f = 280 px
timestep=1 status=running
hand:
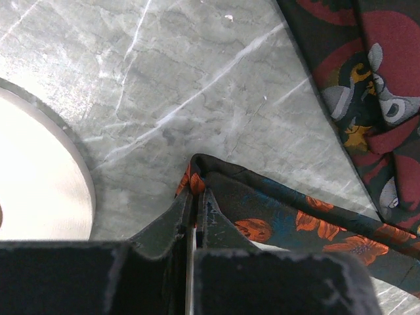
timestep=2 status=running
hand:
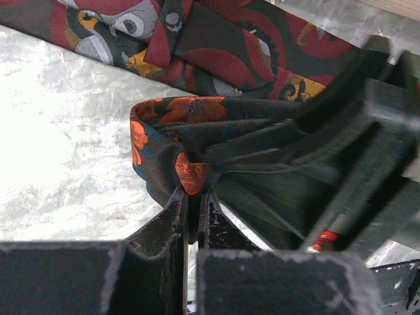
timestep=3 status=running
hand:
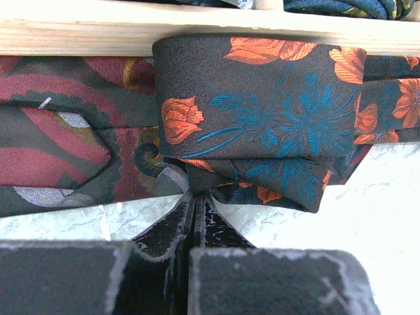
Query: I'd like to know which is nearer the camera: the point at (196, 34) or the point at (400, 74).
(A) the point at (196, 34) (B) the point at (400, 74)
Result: (A) the point at (196, 34)
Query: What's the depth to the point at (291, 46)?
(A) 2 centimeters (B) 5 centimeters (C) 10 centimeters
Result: (C) 10 centimeters
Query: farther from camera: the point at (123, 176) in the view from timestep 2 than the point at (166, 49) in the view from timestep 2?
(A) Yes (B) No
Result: (A) Yes
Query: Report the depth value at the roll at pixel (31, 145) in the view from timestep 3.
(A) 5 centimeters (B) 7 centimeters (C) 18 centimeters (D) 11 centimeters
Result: (D) 11 centimeters
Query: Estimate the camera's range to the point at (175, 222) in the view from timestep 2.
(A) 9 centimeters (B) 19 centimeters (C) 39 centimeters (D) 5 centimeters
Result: (A) 9 centimeters
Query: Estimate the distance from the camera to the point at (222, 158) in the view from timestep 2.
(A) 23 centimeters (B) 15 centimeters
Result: (B) 15 centimeters
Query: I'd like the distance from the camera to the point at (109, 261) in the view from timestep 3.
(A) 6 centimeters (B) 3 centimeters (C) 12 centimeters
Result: (B) 3 centimeters
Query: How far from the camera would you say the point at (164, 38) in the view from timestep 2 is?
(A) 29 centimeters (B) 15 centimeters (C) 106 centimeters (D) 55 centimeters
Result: (B) 15 centimeters
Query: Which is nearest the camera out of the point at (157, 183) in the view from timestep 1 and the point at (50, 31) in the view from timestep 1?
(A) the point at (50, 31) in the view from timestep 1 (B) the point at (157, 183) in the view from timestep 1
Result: (A) the point at (50, 31) in the view from timestep 1
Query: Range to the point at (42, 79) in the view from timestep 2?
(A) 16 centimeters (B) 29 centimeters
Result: (A) 16 centimeters
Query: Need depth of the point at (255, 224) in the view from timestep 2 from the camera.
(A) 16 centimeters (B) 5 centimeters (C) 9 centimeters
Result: (A) 16 centimeters
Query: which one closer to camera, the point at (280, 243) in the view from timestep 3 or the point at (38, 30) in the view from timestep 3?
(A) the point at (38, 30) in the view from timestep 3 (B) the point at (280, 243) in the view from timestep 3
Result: (A) the point at (38, 30) in the view from timestep 3
